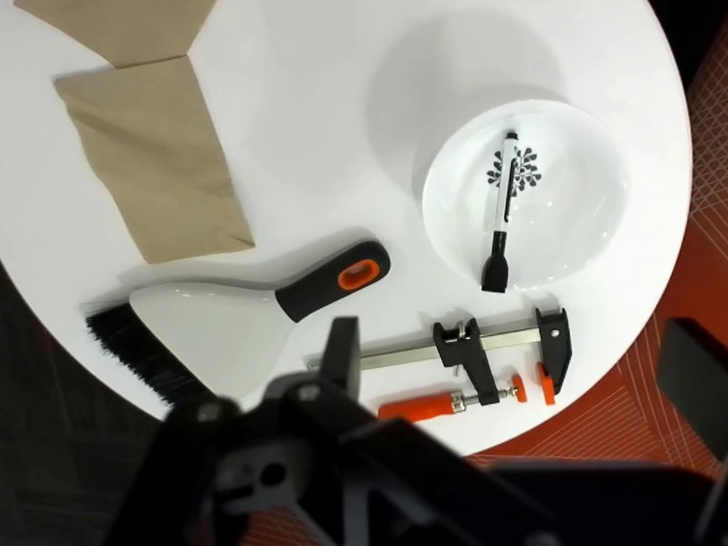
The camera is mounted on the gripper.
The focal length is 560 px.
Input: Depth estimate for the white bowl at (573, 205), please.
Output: The depth is 17.0in.
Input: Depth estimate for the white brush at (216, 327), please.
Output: The depth is 20.1in.
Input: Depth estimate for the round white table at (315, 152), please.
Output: The depth is 17.3in.
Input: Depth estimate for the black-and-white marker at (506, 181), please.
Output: The depth is 16.1in.
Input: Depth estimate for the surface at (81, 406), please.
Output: The depth is 69.0in.
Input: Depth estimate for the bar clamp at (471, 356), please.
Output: The depth is 20.2in.
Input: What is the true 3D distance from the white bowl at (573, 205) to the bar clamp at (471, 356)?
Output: About 6.6in.
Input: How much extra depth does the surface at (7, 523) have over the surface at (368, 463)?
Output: The gap is 80.5in.
